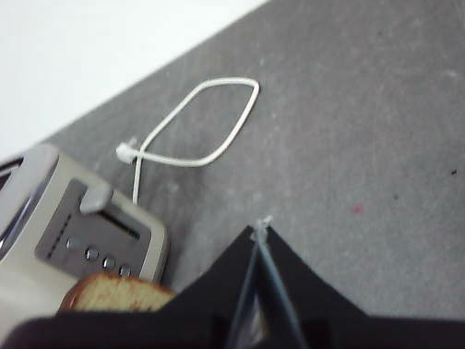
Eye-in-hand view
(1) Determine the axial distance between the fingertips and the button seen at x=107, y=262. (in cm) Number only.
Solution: 21.2
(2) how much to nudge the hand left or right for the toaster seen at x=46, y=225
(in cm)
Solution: 18.3 left
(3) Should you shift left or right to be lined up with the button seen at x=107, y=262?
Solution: left
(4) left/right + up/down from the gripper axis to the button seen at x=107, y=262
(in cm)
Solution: 14.7 left, 16.5 down
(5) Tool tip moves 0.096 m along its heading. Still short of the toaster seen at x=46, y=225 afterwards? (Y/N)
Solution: Y
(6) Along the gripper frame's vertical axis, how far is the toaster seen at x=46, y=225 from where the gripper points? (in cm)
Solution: 11.2 down
